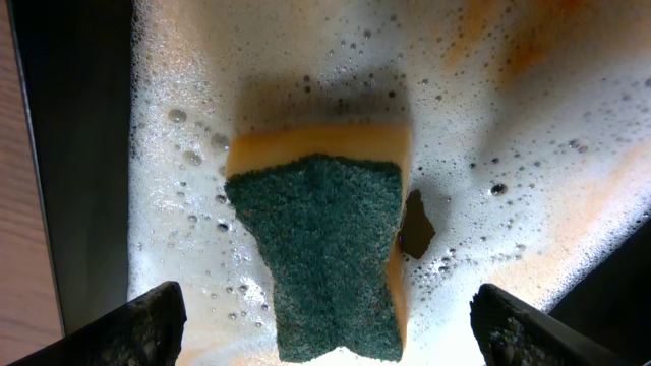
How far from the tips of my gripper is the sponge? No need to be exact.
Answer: Roughly 3 cm
